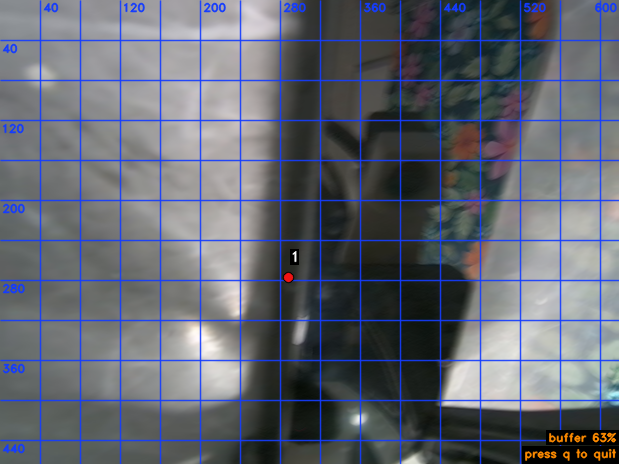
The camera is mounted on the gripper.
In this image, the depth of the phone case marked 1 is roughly 8.2 centimeters.
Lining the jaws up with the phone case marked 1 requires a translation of 0.4 centimeters to the left and 4.9 centimeters up.
